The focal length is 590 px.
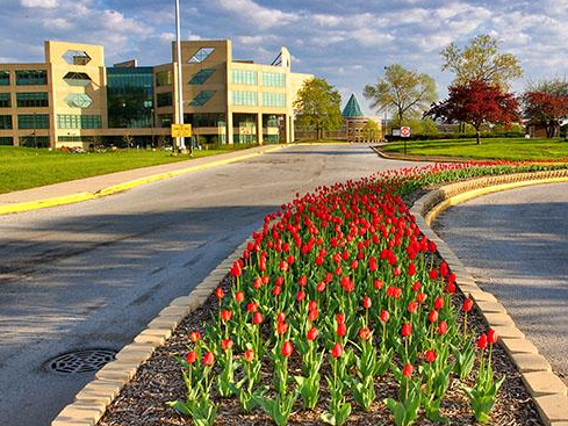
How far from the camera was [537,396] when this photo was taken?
344 centimetres

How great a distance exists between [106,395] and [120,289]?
355cm

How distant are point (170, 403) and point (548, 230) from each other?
989 cm

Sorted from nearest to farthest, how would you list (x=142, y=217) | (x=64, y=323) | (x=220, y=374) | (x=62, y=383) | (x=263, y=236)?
(x=220, y=374) < (x=62, y=383) < (x=64, y=323) < (x=263, y=236) < (x=142, y=217)

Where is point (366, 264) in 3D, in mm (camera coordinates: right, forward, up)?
(812, 5781, -502)

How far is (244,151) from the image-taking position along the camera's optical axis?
55280mm

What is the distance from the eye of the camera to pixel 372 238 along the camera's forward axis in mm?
6684

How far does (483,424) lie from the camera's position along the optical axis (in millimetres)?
3215

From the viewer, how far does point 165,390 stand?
12.0 feet

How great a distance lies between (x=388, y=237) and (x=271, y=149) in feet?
188

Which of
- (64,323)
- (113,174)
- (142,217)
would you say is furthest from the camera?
(113,174)

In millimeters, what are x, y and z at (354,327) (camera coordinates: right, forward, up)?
(554, 4598, -899)

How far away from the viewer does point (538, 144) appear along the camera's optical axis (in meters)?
43.2

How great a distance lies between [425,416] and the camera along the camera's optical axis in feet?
10.7

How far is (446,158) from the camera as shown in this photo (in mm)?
34963

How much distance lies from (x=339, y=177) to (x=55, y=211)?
39.8ft

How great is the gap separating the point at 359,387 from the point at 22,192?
51.6ft

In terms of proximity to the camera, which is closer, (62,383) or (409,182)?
(62,383)

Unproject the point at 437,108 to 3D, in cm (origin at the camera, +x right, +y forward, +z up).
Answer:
(1294, 4939, 882)

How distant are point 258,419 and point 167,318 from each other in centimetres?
183

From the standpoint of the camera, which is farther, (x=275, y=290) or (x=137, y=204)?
(x=137, y=204)

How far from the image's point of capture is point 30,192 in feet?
55.5

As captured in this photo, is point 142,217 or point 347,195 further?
point 142,217
